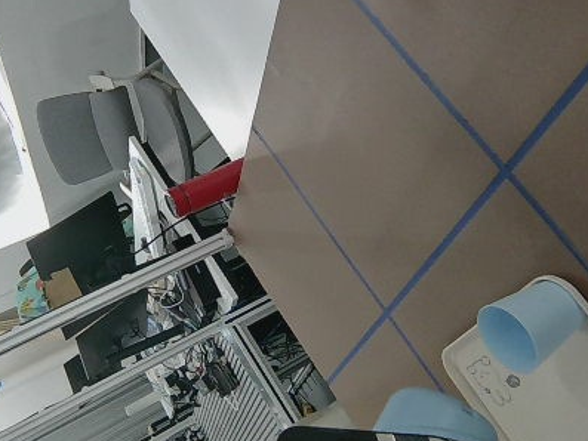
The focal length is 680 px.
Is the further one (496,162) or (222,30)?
(222,30)

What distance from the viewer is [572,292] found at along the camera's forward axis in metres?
0.710

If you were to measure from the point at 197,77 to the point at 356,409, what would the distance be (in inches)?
32.17

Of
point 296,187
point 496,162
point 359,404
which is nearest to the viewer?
point 496,162

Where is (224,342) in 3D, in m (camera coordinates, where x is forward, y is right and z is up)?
(2.158, -0.221, -0.388)

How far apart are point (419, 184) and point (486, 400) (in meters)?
0.313

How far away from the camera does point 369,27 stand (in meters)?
0.816

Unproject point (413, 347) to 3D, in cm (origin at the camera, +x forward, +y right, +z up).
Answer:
(104.1, 17.9, -19.0)

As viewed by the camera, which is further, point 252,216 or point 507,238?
point 252,216

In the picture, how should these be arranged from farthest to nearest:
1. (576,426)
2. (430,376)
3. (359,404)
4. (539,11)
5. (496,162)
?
(359,404)
(430,376)
(576,426)
(496,162)
(539,11)

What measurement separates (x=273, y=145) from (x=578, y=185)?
59.5cm

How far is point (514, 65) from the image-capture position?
2.169 ft

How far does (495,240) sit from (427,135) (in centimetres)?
14.3

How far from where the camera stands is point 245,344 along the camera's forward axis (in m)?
2.063

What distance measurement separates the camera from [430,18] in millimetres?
728

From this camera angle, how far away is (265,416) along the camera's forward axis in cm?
207.3

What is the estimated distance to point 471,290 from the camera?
86.3 cm

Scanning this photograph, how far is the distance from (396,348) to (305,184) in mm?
299

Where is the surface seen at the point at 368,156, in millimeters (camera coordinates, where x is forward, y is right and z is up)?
(933, 99, 87)

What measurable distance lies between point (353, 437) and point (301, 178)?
0.728 metres

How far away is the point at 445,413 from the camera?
473mm

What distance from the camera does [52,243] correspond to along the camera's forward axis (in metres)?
2.163
